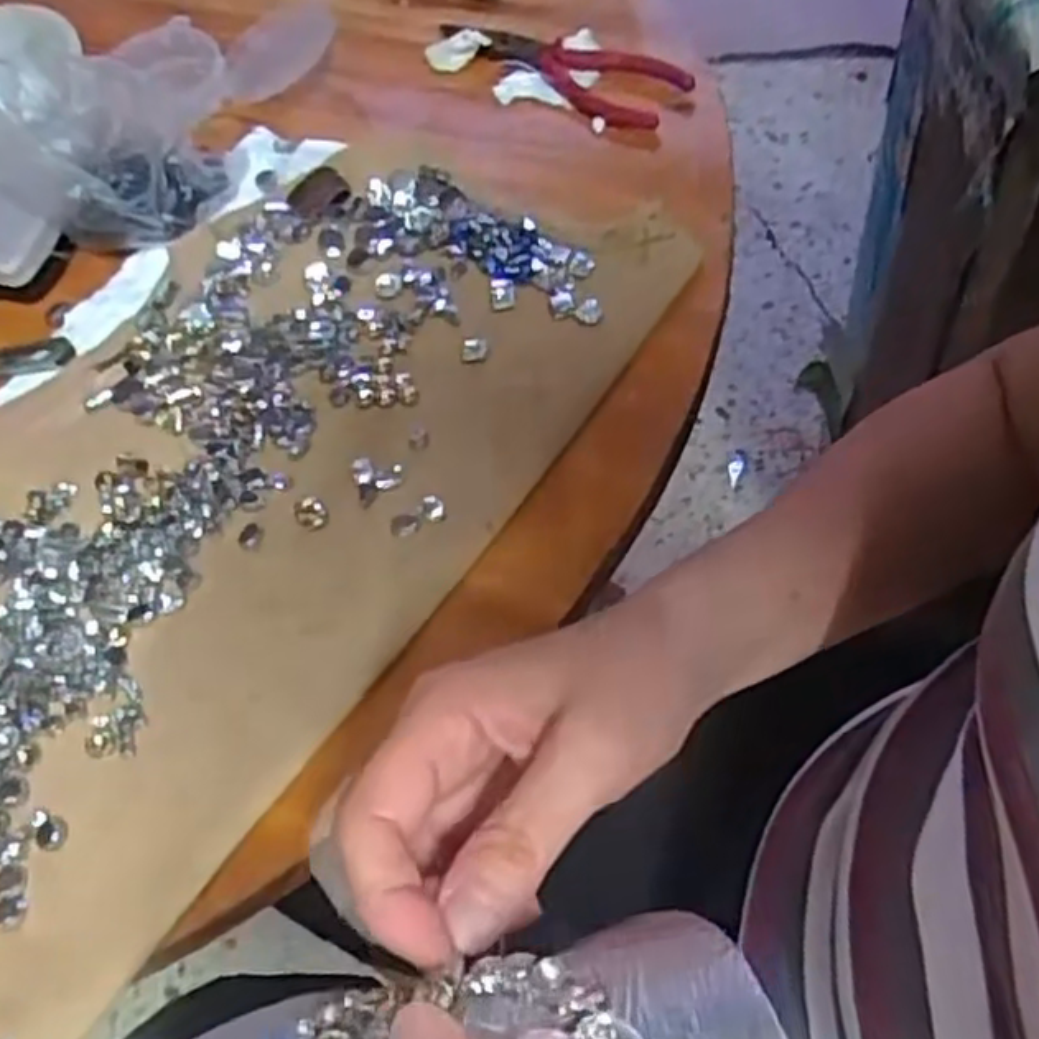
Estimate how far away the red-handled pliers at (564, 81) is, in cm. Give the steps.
Edge pixels: (429, 46), (691, 94)
Real size across the line of sight ~ 15.7 cm
Size in pixels = sqrt((691 - 429)**2 + (94 - 46)**2) = 266 px
Focal length ~ 1010 px
Depth = focal length * real size / size in pixels = 1010 * 15.7 / 266 = 59.6 cm
